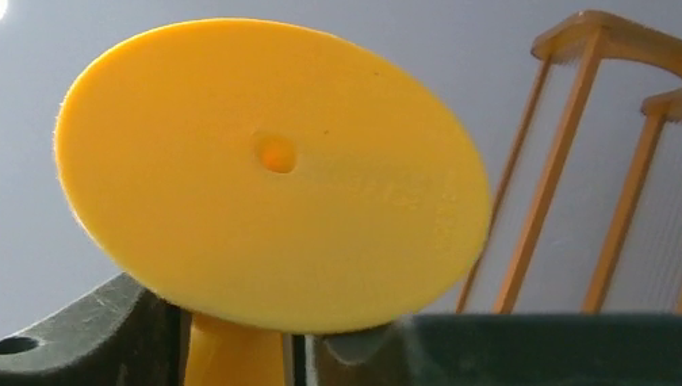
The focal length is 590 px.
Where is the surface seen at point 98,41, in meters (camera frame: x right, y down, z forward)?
(-0.280, -0.175, 0.641)

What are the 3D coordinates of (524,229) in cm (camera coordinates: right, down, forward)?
(13.6, 2.7, 46.8)

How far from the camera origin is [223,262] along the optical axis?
0.081 meters

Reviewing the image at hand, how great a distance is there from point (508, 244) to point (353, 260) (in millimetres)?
473

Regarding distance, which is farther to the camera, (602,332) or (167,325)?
(167,325)

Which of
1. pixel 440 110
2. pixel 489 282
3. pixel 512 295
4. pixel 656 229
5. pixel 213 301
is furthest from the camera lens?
pixel 656 229

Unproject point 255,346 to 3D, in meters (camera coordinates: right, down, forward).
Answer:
(-0.016, 0.027, 0.105)

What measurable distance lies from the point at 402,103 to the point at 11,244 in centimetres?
63.8

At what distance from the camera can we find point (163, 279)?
77mm

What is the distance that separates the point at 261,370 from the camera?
106 mm

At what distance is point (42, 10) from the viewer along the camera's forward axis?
63.6cm

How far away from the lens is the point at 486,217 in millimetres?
97

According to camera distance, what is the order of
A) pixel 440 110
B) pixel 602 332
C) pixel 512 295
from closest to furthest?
pixel 602 332 < pixel 440 110 < pixel 512 295

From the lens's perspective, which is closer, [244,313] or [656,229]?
[244,313]

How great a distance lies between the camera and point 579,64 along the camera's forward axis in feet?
1.616

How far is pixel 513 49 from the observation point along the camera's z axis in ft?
2.299

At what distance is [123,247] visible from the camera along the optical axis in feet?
0.257

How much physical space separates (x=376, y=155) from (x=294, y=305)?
31 mm

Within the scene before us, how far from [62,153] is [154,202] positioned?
1.7 cm

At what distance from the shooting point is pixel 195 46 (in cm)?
10.4

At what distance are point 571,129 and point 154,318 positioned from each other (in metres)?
0.437

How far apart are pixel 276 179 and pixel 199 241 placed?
16 mm

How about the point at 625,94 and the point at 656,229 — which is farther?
the point at 625,94
